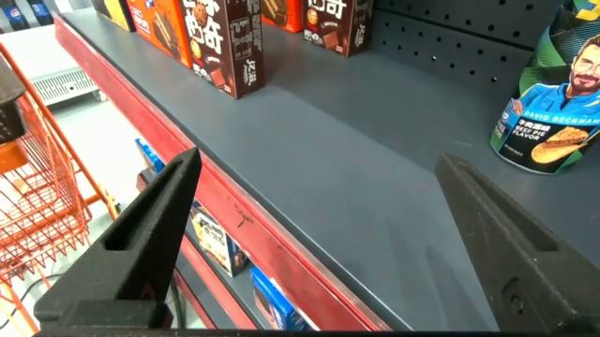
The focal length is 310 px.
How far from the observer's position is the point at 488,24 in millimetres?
341

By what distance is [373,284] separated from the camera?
21.0 centimetres

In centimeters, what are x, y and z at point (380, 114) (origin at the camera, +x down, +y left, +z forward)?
(-5.7, -9.1, 34.3)

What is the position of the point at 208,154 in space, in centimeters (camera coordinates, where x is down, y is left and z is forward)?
(-1.1, 8.8, 30.7)

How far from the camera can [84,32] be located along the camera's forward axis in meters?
0.488

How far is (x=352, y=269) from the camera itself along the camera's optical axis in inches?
8.55

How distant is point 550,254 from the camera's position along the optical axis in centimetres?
7.7

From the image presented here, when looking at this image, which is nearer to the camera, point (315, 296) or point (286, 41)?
point (315, 296)

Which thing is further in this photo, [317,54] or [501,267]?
[317,54]

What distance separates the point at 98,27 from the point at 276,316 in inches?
22.27

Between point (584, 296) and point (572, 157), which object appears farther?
point (572, 157)

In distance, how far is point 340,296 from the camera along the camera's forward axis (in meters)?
0.211

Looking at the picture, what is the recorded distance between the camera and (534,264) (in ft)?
0.244

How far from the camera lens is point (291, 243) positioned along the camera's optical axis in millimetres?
243

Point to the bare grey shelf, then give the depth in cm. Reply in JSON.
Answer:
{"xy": [310, 122], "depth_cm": 33.2}

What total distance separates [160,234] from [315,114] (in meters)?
0.270

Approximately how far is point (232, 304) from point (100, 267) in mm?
615
